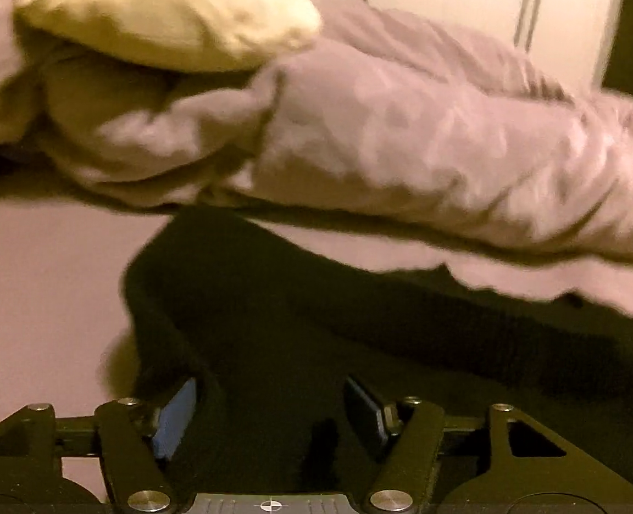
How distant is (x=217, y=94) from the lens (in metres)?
0.314

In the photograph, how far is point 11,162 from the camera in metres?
0.359

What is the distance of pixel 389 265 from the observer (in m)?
0.327

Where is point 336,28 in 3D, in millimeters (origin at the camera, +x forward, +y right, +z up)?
(563, 39, 351)

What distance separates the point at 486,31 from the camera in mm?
1599

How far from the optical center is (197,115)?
31.1 cm

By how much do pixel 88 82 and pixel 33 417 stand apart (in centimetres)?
32.1

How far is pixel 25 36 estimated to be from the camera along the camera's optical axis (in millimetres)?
248

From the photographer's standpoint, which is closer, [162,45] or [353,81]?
[162,45]

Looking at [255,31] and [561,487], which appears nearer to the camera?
[561,487]

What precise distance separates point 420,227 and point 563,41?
75.11 inches

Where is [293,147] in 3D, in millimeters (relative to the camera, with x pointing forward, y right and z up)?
(321, -17, 88)

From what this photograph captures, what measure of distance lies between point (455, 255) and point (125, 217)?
0.962 ft

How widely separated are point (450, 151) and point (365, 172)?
0.277 ft

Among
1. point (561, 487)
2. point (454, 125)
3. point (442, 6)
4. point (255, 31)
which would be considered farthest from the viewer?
point (442, 6)

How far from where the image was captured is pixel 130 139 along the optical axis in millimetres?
300

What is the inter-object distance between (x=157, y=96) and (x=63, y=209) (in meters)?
0.132

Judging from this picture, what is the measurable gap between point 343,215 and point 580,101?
65.1cm

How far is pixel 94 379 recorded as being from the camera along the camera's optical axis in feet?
0.637

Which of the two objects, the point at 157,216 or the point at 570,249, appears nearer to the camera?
the point at 157,216

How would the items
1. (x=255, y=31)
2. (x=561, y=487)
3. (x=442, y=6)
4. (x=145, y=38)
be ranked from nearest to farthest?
(x=561, y=487)
(x=145, y=38)
(x=255, y=31)
(x=442, y=6)

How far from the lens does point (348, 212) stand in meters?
0.376

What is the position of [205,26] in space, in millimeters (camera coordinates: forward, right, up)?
(283, -83, 187)
